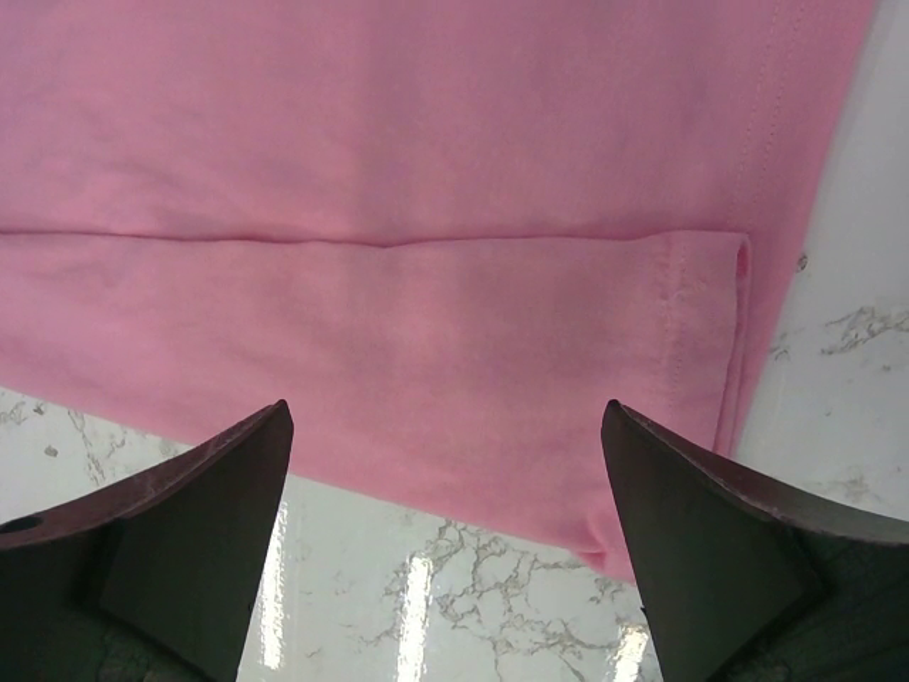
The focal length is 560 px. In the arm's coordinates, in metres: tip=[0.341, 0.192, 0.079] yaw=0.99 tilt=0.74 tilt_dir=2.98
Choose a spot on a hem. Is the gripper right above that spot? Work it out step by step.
Hem: at (682, 327)
Where the gripper would land: (506, 364)
Offset right in the image ≈ 0.061 m
Offset up in the image ≈ 0.018 m
Image right, in the arm's axes = (cos(yaw), sin(yaw)) = (cos(0.99), sin(0.99)) = (0.549, 0.836)
Image up, in the arm's axes = (-sin(yaw), cos(yaw)) = (-0.836, 0.549)
Move = offset right × image right + offset up × image up = 0.061 × (0.549, 0.836) + 0.018 × (-0.836, 0.549) = (0.018, 0.061) m
Goal = tip + move = (0.341, 0.192) + (0.018, 0.061) = (0.359, 0.253) m
Length of the move = √(0.018² + 0.061²) = 0.064 m
Lined up (within 0.02 m)? 0.064 ≥ 0.02, so no
